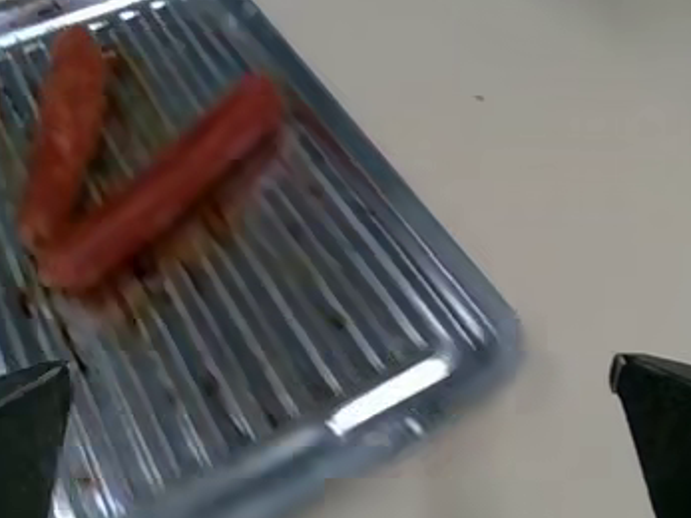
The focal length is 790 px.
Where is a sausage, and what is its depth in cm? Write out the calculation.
Position in the image: (230, 134)
Edge pixels: (147, 170), (186, 215)
Size in pixels = √((186 - 147)² + (215 - 170)²) = 60 px
True size ≈ 1.7 cm
Depth = focal length · true size / size in pixels = 790 · 1.7 / 60 = 22.4 cm
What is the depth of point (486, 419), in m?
0.203
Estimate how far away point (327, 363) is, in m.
0.213
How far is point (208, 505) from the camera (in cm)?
19.1
